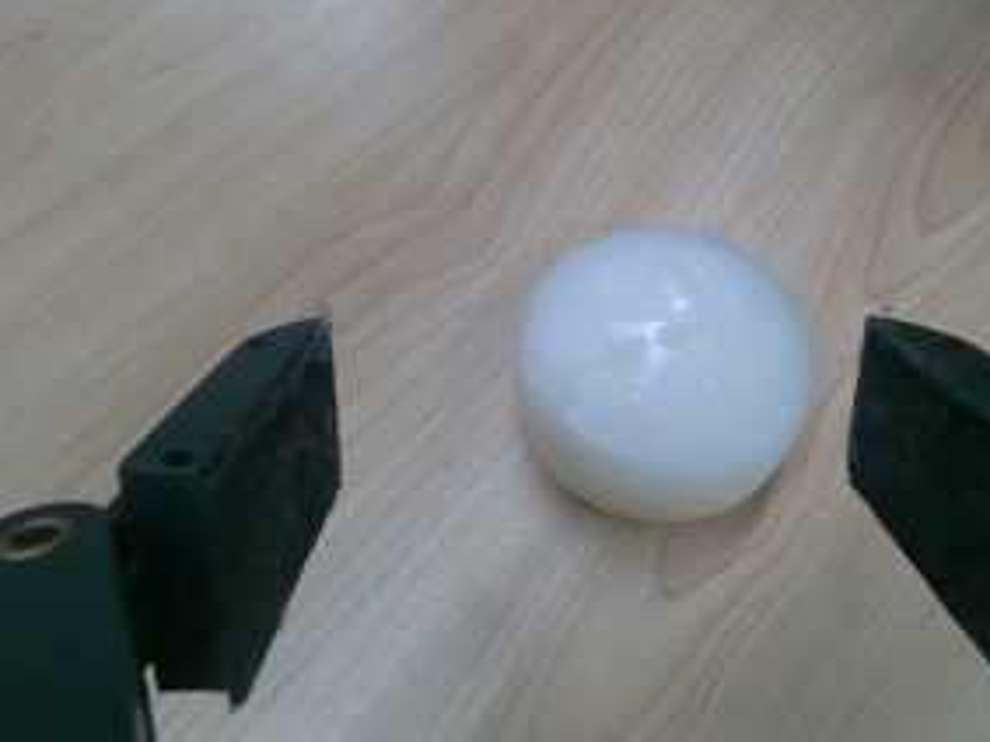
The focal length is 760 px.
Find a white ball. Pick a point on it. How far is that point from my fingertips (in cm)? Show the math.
Where the fingertips would meet: at (579, 372), depth ≈ 11.4 cm
White ball: at (666, 362), depth ≈ 15.9 cm
Forward = object depth - fingertip depth = 15.9 - 11.4 = 4.5 cm
Right of the fingertips ≈ 2.2 cm
Down from the fingertips ≈ 0.1 cm
Distance = √(forward² + right² + down²) = √(4.5² + 2.2² + 0.1²) = 5.0 cm
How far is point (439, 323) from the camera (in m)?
0.207
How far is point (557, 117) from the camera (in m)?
0.237
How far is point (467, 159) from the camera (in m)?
0.231
